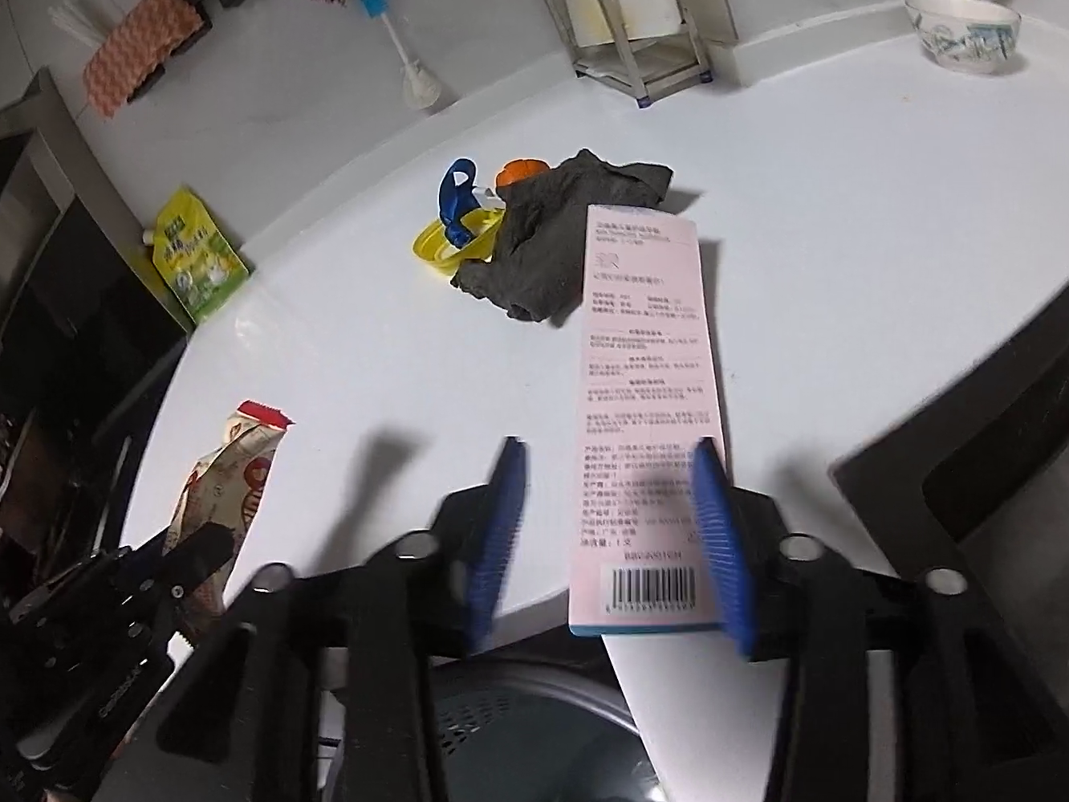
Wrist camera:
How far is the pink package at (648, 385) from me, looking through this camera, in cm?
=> 19.4 centimeters
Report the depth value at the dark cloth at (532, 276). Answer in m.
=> 0.264 meters
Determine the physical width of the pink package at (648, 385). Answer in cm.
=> 5.4 centimeters
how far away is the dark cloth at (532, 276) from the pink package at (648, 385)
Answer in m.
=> 0.105 meters
